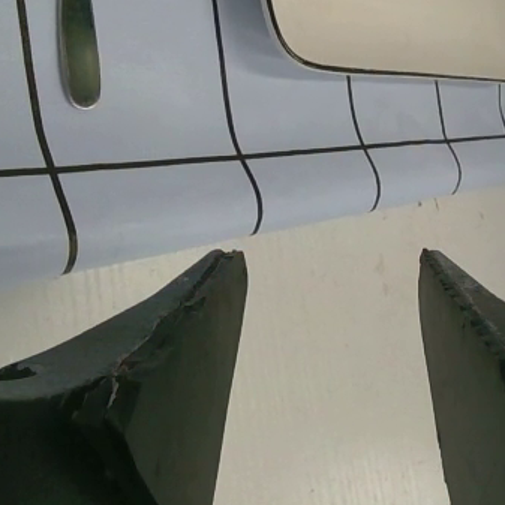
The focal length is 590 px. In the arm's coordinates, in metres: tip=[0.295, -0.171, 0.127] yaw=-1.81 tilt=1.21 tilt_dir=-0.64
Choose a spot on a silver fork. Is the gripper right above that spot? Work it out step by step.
Silver fork: at (77, 20)
Where the gripper would land: (126, 268)
Gap right in the picture ≈ -0.029 m
Gap up in the picture ≈ 0.089 m
Picture right, in the arm's axes = (cos(yaw), sin(yaw)) = (cos(-1.81), sin(-1.81)) = (-0.237, -0.972)
Picture up, in the arm's axes = (-sin(yaw), cos(yaw)) = (0.972, -0.237)
Move = gap right × picture right + gap up × picture up = -0.029 × (-0.237, -0.972) + 0.089 × (0.972, -0.237) = (0.093, 0.007) m
Target = tip + move = (0.295, -0.171) + (0.093, 0.007) = (0.388, -0.164) m
Distance to move = √(0.093² + 0.007²) = 0.093 m
Lined up (within 0.02 m)? 0.093 ≥ 0.02, so no
